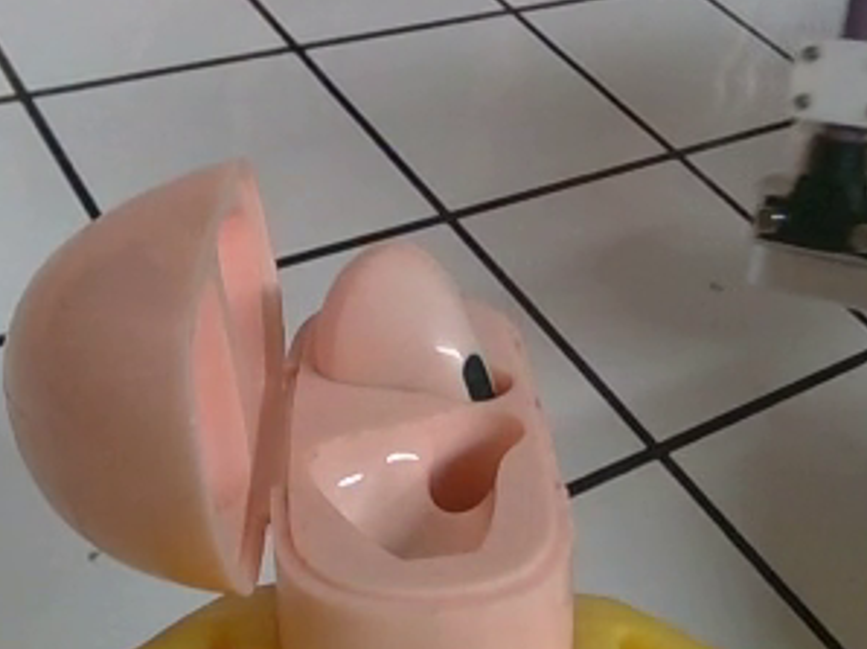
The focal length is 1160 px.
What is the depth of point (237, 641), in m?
0.079
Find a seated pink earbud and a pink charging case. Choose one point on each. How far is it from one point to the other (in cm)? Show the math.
Seated pink earbud: pixel (394, 330), depth ≈ 9.1 cm
Pink charging case: pixel (181, 440), depth ≈ 6.7 cm
Offset across the image ≈ 1.3 cm
Depth offset = 9.1 - 6.7 = 2.4 cm
Total distance = √(offset across the image² + depth offset²) = √(1.3² + 2.4²) = 2.7 cm
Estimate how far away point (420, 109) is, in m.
0.402
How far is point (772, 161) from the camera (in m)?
0.417
